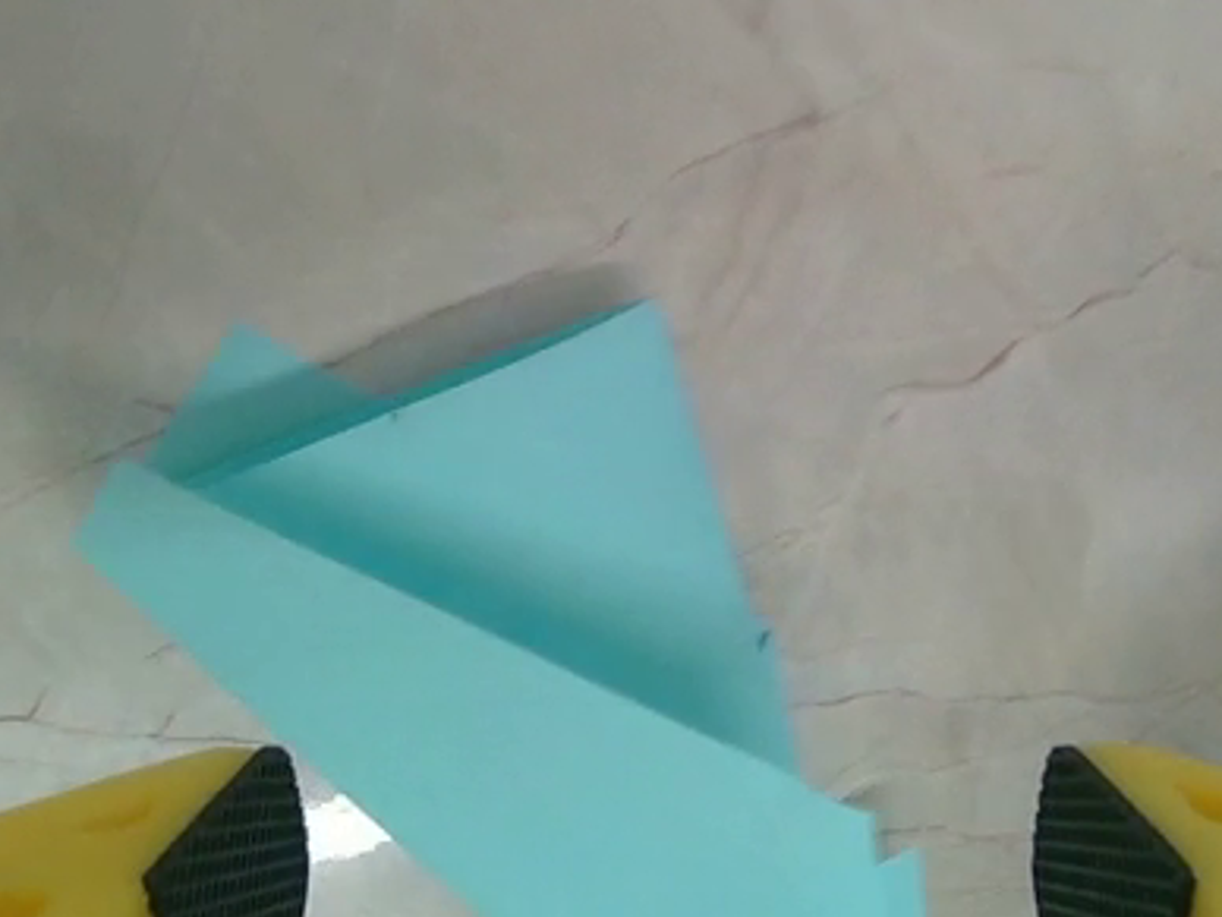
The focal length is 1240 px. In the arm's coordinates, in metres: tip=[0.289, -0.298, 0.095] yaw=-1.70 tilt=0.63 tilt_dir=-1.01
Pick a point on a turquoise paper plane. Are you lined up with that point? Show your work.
Turquoise paper plane: pixel (467, 587)
Where the gripper would land if it went straight down: (371, 578)
Error right in the image ≈ 0.013 m
Error up in the image ≈ -0.003 m
Image right, in the arm's axes = (cos(yaw), sin(yaw)) = (cos(-1.70), sin(-1.70)) = (-0.129, -0.992)
Image up, in the arm's axes = (-sin(yaw), cos(yaw)) = (0.992, -0.129)
Move = error right × image right + error up × image up = 0.013 × (-0.129, -0.992) + (-0.003) × (0.992, -0.129) = (-0.005, -0.013) m
Target = tip + move = (0.289, -0.298) + (-0.005, -0.013) = (0.284, -0.311) m
Length of the move = √((-0.005)² + (-0.013)²) = 0.014 m
Lined up (within 0.02 m)? 0.014 < 0.02, so yes
